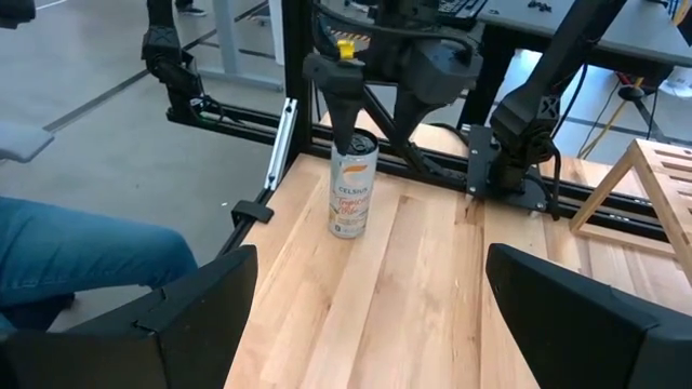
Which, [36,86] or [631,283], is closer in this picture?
[631,283]

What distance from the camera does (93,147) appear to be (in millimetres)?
1802

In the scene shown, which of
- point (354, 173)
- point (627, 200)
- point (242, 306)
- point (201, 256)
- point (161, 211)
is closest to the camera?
point (242, 306)

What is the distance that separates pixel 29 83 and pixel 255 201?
254.4 centimetres

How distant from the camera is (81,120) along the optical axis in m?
1.958

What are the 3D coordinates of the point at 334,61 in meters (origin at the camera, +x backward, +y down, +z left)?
(-0.307, -0.118, 0.007)

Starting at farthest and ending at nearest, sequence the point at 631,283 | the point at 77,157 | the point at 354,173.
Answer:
1. the point at 77,157
2. the point at 631,283
3. the point at 354,173

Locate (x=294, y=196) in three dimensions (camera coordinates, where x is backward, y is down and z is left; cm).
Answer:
(-56.7, 0.0, 7.7)

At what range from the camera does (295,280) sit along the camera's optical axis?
459 mm

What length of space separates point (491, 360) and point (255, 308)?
284mm

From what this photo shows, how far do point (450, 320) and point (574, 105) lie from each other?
9.148 feet

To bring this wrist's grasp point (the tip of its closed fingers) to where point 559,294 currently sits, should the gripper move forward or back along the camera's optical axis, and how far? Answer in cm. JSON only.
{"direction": "back", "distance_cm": 3.4}

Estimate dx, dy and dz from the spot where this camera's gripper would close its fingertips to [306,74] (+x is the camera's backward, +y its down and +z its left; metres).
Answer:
(-0.214, -0.131, 0.044)

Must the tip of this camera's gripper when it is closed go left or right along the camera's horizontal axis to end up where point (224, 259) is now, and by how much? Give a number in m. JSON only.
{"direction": "left", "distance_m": 0.041}

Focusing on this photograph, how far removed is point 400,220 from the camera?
1.781 feet

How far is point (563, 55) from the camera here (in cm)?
45.2

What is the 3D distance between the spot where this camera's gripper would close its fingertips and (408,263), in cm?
39.6

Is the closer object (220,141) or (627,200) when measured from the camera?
(627,200)

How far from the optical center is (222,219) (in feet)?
4.996

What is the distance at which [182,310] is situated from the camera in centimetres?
6.6

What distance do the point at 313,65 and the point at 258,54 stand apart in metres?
2.729

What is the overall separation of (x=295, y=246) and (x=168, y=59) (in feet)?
1.303

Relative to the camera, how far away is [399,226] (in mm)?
536

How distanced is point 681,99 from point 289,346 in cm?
372.3

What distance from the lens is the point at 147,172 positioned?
1702mm

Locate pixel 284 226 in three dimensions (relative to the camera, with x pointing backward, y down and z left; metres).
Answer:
(-0.522, 0.045, 0.086)

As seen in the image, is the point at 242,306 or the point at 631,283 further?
the point at 631,283
